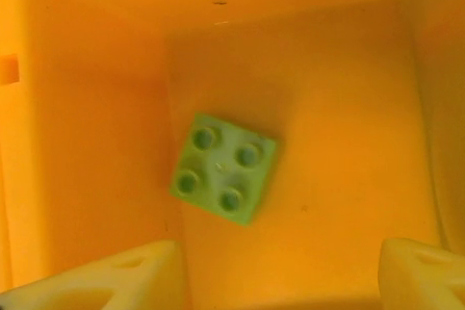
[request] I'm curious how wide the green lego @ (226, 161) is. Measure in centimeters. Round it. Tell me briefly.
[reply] To fit around the green lego @ (226, 161), the fingers should spread 3 centimetres.
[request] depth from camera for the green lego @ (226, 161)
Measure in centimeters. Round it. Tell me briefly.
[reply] From the lens, the green lego @ (226, 161) is about 14 centimetres away.
